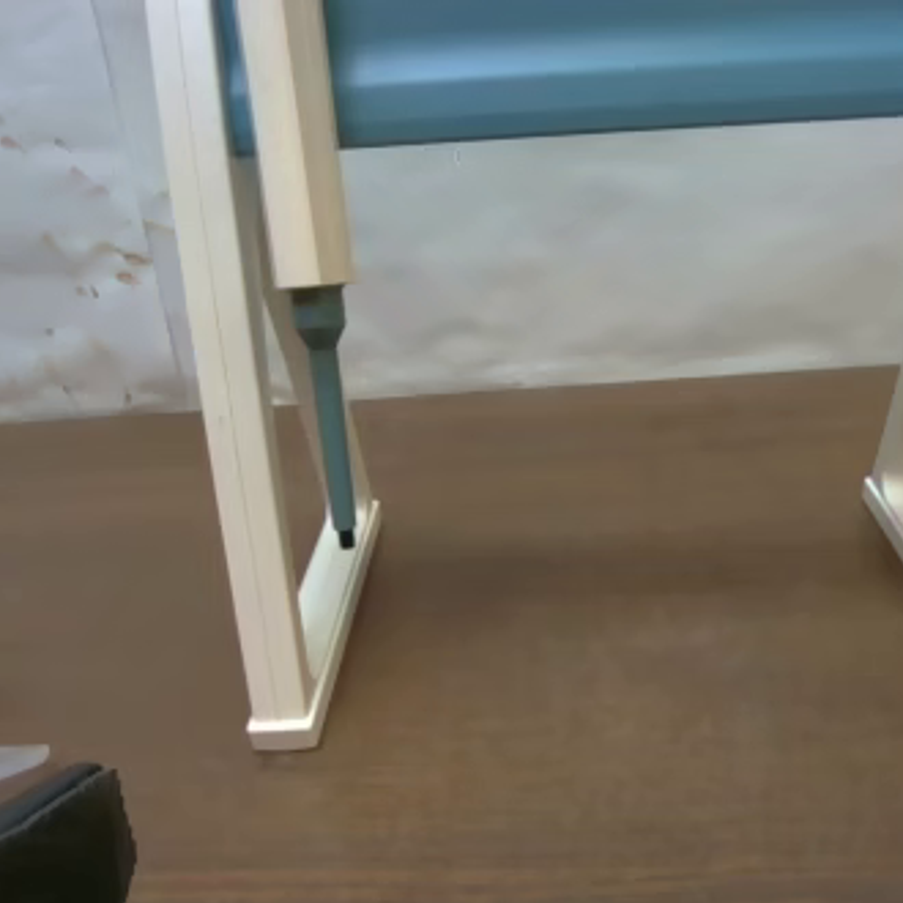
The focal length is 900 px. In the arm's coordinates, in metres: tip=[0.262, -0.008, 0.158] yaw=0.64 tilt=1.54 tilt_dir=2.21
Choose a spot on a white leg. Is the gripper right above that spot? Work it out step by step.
White leg: pixel (294, 619)
Where the gripper would land: below the picture
Error right in the picture ≈ -0.104 m
Error up in the picture ≈ 0.196 m
Picture right, in the arm's axes = (cos(yaw), sin(yaw)) = (cos(0.64), sin(0.64)) = (0.802, 0.597)
Picture up, in the arm's axes = (-sin(yaw), cos(yaw)) = (-0.597, 0.802)
Move = error right × picture right + error up × picture up = -0.104 × (0.802, 0.597) + 0.196 × (-0.597, 0.802) = (-0.200, 0.095) m
Goal = tip + move = (0.262, -0.008) + (-0.200, 0.095) = (0.062, 0.087) m
Length of the move = √((-0.200)² + 0.095²) = 0.221 m
Lined up (within 0.02 m)? 0.221 ≥ 0.02, so no
